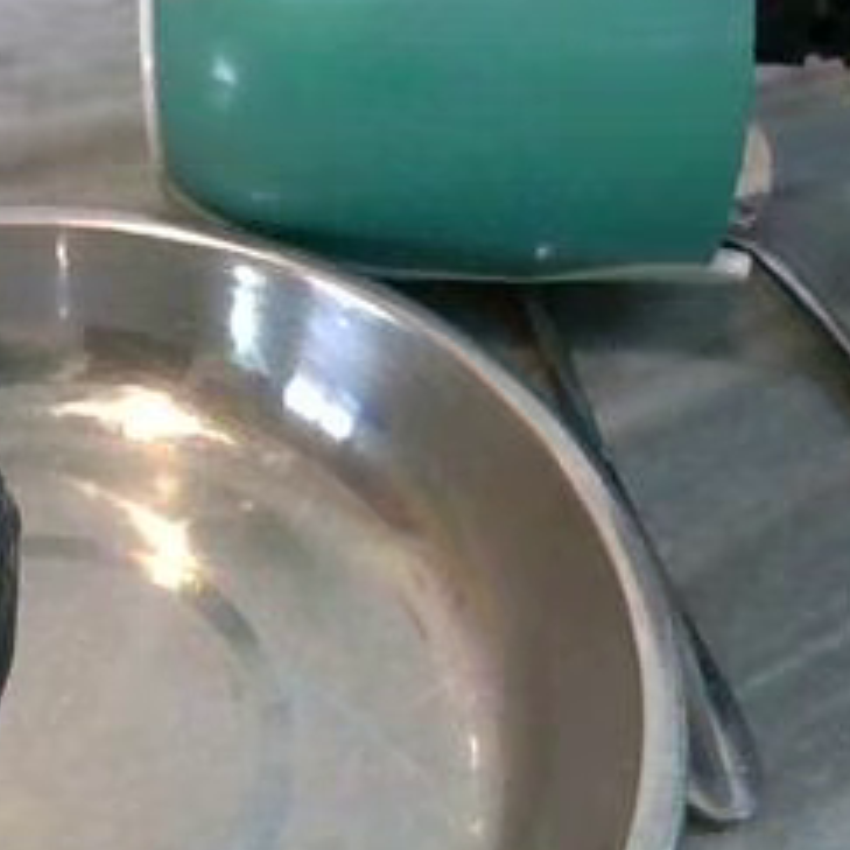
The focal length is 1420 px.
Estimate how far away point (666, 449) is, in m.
0.251
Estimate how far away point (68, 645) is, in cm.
20.4
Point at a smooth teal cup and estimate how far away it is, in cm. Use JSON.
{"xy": [449, 43], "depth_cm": 22.0}
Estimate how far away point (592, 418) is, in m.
0.253
